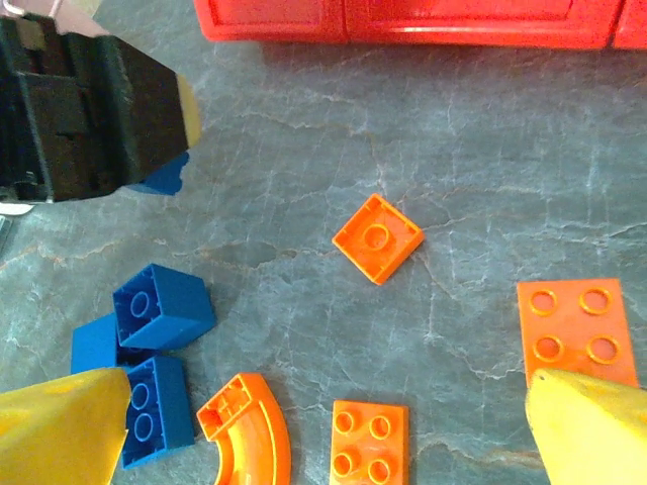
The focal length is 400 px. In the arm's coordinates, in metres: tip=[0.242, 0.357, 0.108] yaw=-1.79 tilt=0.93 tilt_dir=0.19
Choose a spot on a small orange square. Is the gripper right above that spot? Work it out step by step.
Small orange square: at (377, 238)
Where the gripper would land: (427, 390)
Error right in the image ≈ -0.014 m
Error up in the image ≈ 0.069 m
Image right, in the arm's axes = (cos(yaw), sin(yaw)) = (cos(-1.79), sin(-1.79)) = (-0.217, -0.976)
Image up, in the arm's axes = (-sin(yaw), cos(yaw)) = (0.976, -0.217)
Move = error right × image right + error up × image up = -0.014 × (-0.217, -0.976) + 0.069 × (0.976, -0.217) = (0.070, -0.001) m
Target = tip + move = (0.242, 0.357) + (0.070, -0.001) = (0.312, 0.356) m
Length of the move = √(0.070² + (-0.001)²) = 0.070 m
Lined up (within 0.02 m)? 0.070 ≥ 0.02, so no
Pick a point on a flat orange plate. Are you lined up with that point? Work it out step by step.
Flat orange plate: at (369, 441)
Where the gripper would land: (427, 390)
Error right in the image ≈ -0.022 m
Error up in the image ≈ -0.019 m
Image right, in the arm's axes = (cos(yaw), sin(yaw)) = (cos(-1.79), sin(-1.79)) = (-0.217, -0.976)
Image up, in the arm's axes = (-sin(yaw), cos(yaw)) = (0.976, -0.217)
Move = error right × image right + error up × image up = -0.022 × (-0.217, -0.976) + (-0.019) × (0.976, -0.217) = (-0.014, 0.026) m
Target = tip + move = (0.242, 0.357) + (-0.014, 0.026) = (0.228, 0.383) m
Length of the move = √((-0.014)² + 0.026²) = 0.030 m
Lined up (within 0.02 m)? 0.030 ≥ 0.02, so no
